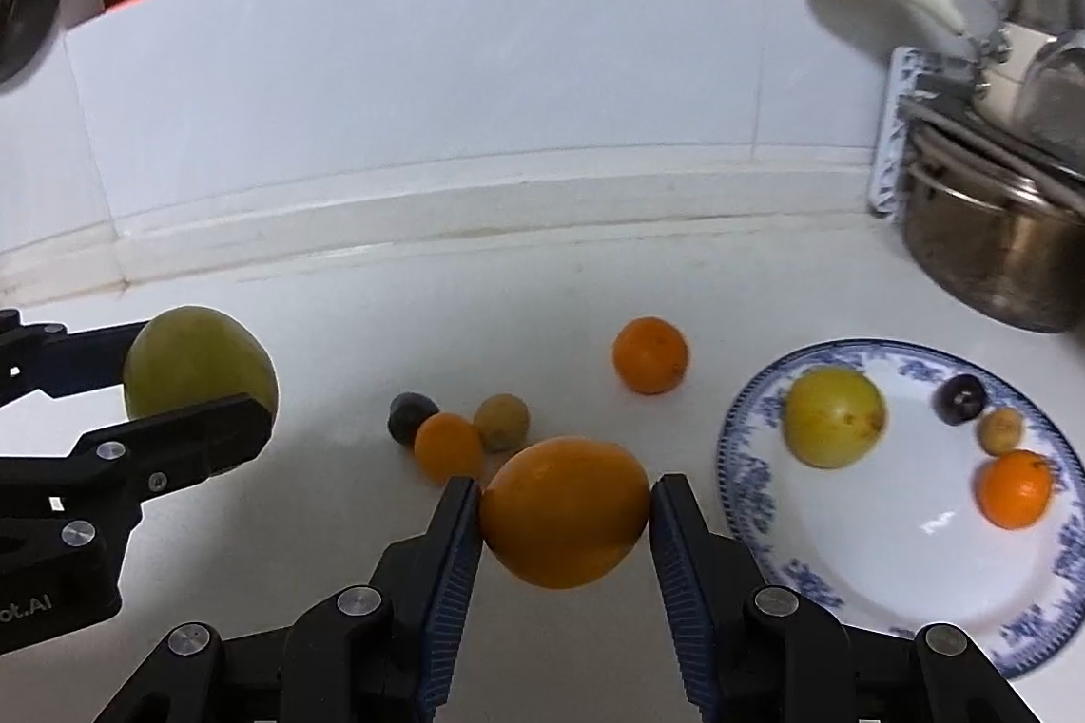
To push the orange seen at x=565, y=509 away from the dark fruit seen at x=961, y=398, which side of the orange seen at x=565, y=509 does my hand go on, left or right, from the camera's view?
A. right
B. left
-> A. right
Suppose a laser rangefinder on the camera measures both. Which reflection returns later, the dark fruit seen at x=961, y=398 or the orange seen at x=565, y=509?
A. the orange
B. the dark fruit
-> B. the dark fruit
If the orange seen at x=565, y=509 tows the dark fruit seen at x=961, y=398 behind it, which way is the pair heading in the image, right or left?
A. right
B. left
-> B. left
